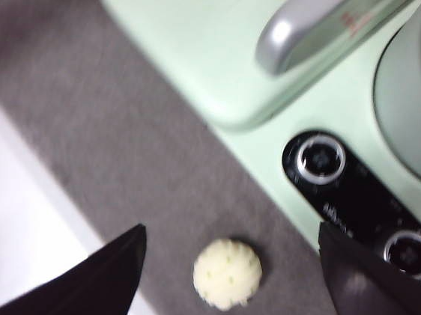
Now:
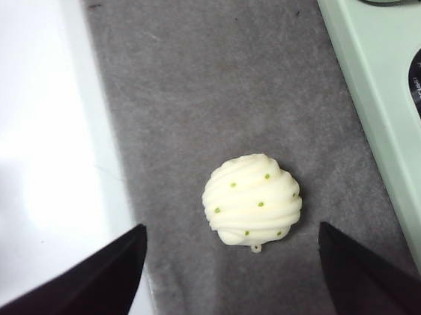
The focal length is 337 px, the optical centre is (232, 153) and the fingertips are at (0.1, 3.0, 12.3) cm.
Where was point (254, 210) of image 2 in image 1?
[229, 286]
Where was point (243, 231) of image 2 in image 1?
[228, 299]
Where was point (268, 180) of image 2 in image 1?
[229, 262]
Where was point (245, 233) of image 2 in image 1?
[230, 301]
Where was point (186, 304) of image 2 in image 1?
out of view
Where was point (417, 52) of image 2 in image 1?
[283, 151]
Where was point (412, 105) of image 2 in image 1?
[293, 186]
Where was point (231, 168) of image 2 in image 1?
[205, 259]
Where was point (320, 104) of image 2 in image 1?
[247, 184]
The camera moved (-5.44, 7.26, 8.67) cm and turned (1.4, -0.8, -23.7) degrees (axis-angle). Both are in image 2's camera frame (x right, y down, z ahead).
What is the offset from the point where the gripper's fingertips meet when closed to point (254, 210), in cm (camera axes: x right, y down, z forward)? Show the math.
Same point in image 1: (229, 286)
Lens distortion: small
Without the rotation = (229, 286) rotated by (-1.4, 0.8, 23.7) degrees = (178, 284)
Disparity in x = 178 - 254 = -76 px
Pixels from centre = 178 - 232 = -54 px
Depth = (focal length × move right - pixels from centre × move ahead) / disparity = (337 × (-5.44) - (-54) × 8.67) / (-76) = (-1833.28 - (-468.18)) / (-76) = -1365.1 / (-76) = 18.0 cm
Right of the camera = (x - centre x) × depth / focal length = (254 - 232) × 18.0 / 337 = 1.2 cm
Down from the camera = (y - centre y) × depth / focal length = (210 - 153) × 18.0 / 337 = 3.0 cm
From the fingertips = (right, down, depth) - fingertips = (1.2, 3.0, 18.0) - (0.1, 3.0, 12.3) = (1.1, 0.0, 5.7) cm
If I closed now, would that point be between the fingertips? no
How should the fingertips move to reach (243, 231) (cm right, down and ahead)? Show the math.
Same point in image 1: (228, 299)
Lens distortion: small
Without the rotation = (228, 299) rotated by (-1.4, 0.8, 23.7) degrees = (172, 295)
Disparity in x = 172 - 243 = -71 px
Pixels from centre = 172 - 232 = -60 px
Depth = (focal length × move right - pixels from centre × move ahead) / disparity = (337 × (-5.44) - (-60) × 8.67) / (-71) = (-1833.28 - (-520.2)) / (-71) = -1313.08 / (-71) = 18.5 cm
Right of the camera = (x - centre x) × depth / focal length = (243 - 232) × 18.5 / 337 = 0.6 cm
Down from the camera = (y - centre y) × depth / focal length = (231 - 153) × 18.5 / 337 = 4.3 cm
From the fingertips = (right, down, depth) - fingertips = (0.6, 4.3, 18.5) - (0.1, 3.0, 12.3) = (0.5, 1.3, 6.2) cm
If I closed now, would that point be between the fingertips? no
